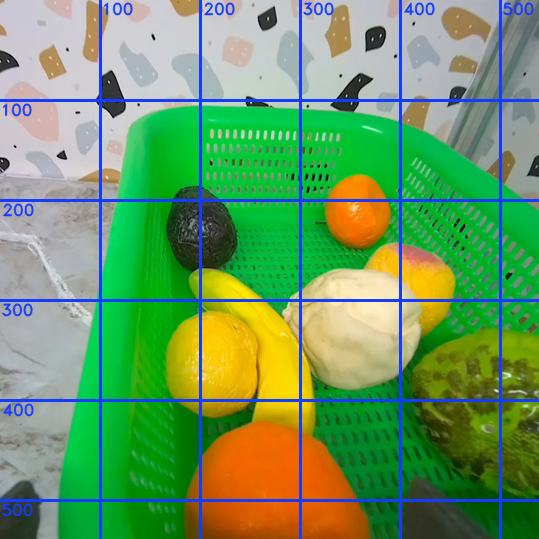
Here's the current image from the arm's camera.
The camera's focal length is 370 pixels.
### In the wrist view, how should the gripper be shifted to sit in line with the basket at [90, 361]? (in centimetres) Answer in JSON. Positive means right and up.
{"right_cm": -4.5, "up_cm": 0.6}

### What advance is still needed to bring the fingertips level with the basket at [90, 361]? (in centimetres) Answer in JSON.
{"result_cm": 4.6}

